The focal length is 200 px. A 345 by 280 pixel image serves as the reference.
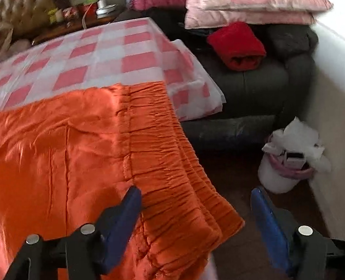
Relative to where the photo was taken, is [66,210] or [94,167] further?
[94,167]

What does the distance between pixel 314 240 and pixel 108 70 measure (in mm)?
304

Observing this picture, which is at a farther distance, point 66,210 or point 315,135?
point 315,135

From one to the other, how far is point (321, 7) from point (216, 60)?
48.8 centimetres

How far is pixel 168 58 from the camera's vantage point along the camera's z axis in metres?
0.536

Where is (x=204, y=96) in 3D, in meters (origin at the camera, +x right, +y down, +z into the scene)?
(0.099, -0.137, 0.615)

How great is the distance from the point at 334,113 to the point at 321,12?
0.429 metres

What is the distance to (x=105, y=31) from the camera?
0.416 m

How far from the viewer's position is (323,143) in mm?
682

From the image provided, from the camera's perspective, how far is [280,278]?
0.570 m

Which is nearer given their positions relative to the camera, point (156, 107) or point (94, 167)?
point (94, 167)

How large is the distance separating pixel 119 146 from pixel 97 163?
0.022 meters

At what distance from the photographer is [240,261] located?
651mm

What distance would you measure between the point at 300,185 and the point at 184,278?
0.957 metres

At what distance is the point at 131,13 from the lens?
0.844m

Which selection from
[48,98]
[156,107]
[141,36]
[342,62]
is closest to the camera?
[156,107]

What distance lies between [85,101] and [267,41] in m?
0.742

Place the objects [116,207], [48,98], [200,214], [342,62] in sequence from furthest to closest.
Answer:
[342,62], [48,98], [200,214], [116,207]

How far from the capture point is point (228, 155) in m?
0.977

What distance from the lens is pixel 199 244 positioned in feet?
0.335

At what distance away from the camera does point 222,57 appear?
25.45 inches

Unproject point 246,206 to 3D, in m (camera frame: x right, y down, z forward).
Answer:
(0.318, 0.292, 0.803)

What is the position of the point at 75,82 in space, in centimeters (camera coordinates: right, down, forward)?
(-14.5, -8.4, 26.6)
